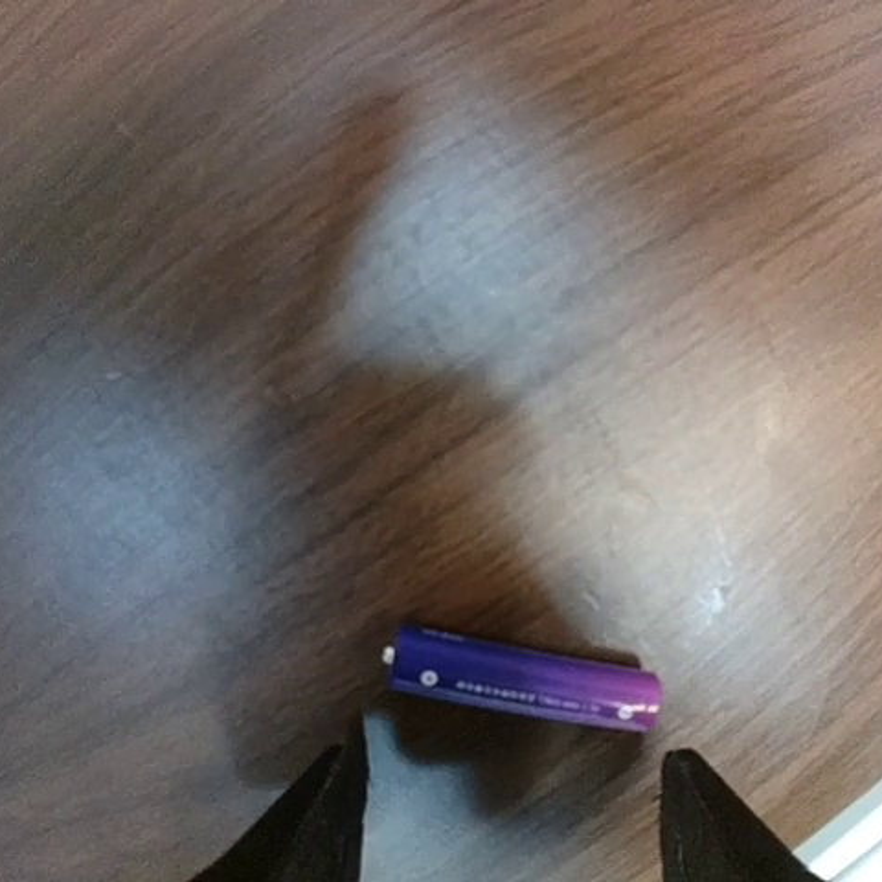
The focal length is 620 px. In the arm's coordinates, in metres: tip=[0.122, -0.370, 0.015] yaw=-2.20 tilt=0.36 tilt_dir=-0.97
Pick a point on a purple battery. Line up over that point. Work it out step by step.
Purple battery: at (441, 666)
Spot straight below the gripper: (506, 761)
Error right in the image ≈ -0.011 m
Error up in the image ≈ 0.023 m
Image right, in the arm's axes = (cos(yaw), sin(yaw)) = (cos(-2.20), sin(-2.20)) = (-0.589, -0.808)
Image up, in the arm's axes = (-sin(yaw), cos(yaw)) = (0.808, -0.589)
Move = error right · image right + error up · image up = -0.011 · (-0.589, -0.808) + 0.023 · (0.808, -0.589) = (0.025, -0.005) m
Target = tip + move = (0.122, -0.370) + (0.025, -0.005) = (0.147, -0.375) m
Length of the move = √(0.025² + (-0.005)²) = 0.025 m
Already lined up (within 0.02 m)? 0.025 ≥ 0.02, so no
